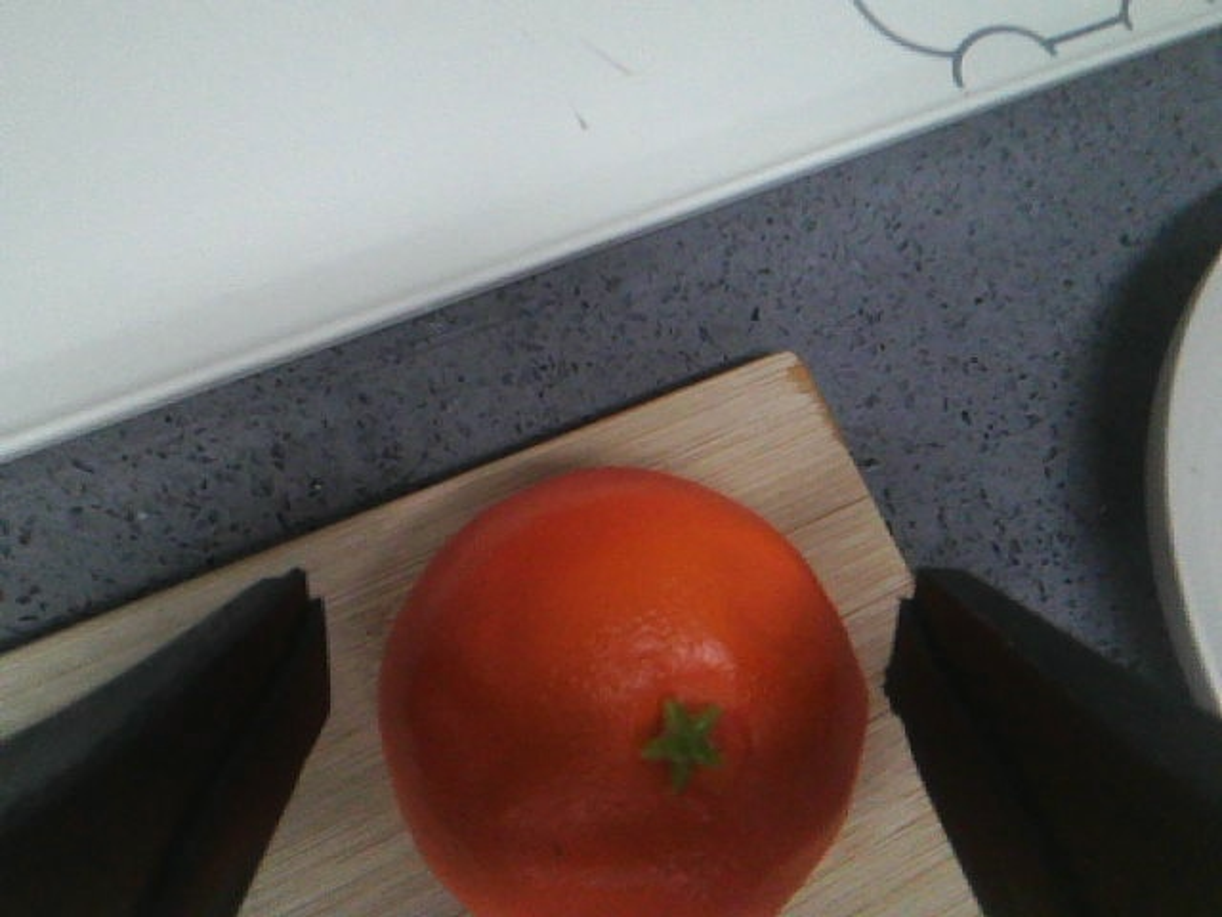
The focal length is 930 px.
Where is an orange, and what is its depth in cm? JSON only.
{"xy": [625, 688], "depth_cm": 11.3}
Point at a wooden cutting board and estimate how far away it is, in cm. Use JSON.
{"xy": [749, 430], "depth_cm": 18.7}
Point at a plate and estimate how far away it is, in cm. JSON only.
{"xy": [1186, 434], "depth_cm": 20.2}
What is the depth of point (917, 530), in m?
0.205
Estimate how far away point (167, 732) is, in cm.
7.7
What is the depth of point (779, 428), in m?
0.189
